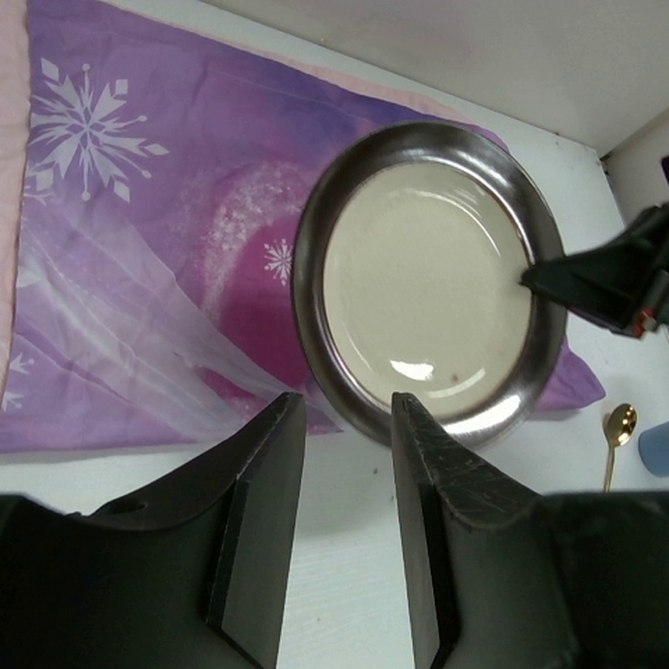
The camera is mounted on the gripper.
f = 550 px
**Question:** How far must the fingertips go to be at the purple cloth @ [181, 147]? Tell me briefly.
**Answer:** About 0.39 m straight-line.

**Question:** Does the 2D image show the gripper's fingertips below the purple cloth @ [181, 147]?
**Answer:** Yes.

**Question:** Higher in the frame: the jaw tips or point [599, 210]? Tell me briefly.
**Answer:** Point [599, 210] is higher in the frame.

